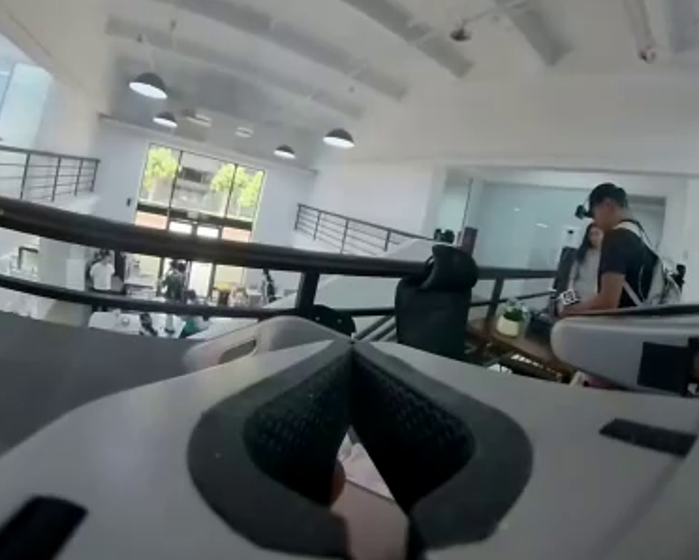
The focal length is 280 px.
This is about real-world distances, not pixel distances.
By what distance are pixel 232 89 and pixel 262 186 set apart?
244.6 cm

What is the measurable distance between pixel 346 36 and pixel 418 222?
322.8 cm

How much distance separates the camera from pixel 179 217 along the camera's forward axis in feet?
19.502

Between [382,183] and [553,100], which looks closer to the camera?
[553,100]

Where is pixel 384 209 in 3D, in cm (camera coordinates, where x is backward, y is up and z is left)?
(-528.6, 133.4, -67.6)

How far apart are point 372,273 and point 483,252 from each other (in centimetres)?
483.9

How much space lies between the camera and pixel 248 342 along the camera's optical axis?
0.440 m

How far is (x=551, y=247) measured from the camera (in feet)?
14.123

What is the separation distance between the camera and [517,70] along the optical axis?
9.708ft

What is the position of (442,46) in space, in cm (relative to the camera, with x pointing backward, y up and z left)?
(-295.7, 318.9, -135.8)

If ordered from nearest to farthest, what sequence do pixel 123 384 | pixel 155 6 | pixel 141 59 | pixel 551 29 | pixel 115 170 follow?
pixel 123 384
pixel 551 29
pixel 155 6
pixel 141 59
pixel 115 170

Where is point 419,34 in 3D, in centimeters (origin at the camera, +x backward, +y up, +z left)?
(-281.3, 323.5, -99.6)

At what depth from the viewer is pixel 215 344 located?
37.9cm

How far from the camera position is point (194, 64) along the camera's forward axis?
12.553 feet

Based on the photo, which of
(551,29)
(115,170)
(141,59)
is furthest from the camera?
(115,170)

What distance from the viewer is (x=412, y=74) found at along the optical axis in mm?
3873

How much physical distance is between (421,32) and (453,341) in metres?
3.936

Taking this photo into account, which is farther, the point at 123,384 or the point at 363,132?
the point at 363,132

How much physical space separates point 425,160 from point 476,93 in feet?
4.615

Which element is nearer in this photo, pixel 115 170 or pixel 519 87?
pixel 519 87

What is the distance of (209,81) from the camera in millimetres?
4401

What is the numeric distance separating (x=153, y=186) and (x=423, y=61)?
6.229 m

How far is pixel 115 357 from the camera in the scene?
1.868 ft
